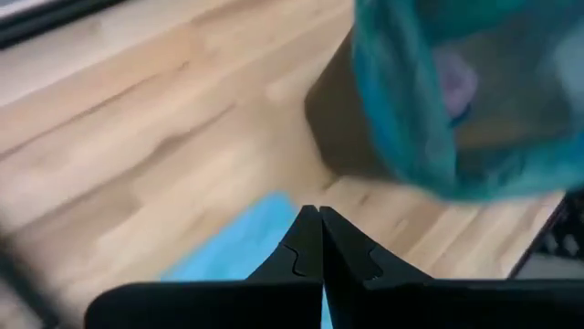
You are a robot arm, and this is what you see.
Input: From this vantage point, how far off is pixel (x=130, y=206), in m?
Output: 0.355 m
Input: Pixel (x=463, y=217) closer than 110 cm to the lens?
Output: yes
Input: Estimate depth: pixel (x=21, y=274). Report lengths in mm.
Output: 308 mm
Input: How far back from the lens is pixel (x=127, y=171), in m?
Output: 0.357 m
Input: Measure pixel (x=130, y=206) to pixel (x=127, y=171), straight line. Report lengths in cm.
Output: 4.2 cm
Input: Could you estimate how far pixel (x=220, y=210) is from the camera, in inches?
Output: 15.4 in
